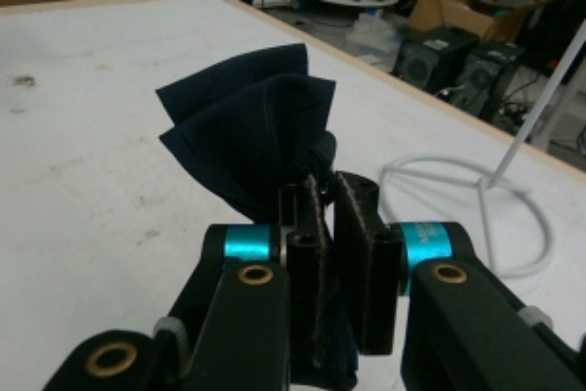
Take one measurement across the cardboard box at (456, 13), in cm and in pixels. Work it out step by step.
Physical span ~ 61.5 cm
Edges: (413, 8), (522, 21)
Span in pixels = sqrt((522 - 413)**2 + (21 - 8)**2) = 110 px
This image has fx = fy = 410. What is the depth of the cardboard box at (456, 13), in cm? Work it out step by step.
Depth = focal length * physical span / span in pixels = 410 * 61.5 / 110 = 229.2 cm
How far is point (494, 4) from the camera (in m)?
2.407
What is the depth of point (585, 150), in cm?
98.8
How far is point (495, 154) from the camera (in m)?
0.395
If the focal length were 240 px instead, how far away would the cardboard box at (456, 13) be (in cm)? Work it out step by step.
Depth = focal length * physical span / span in pixels = 240 * 61.5 / 110 = 134.2 cm
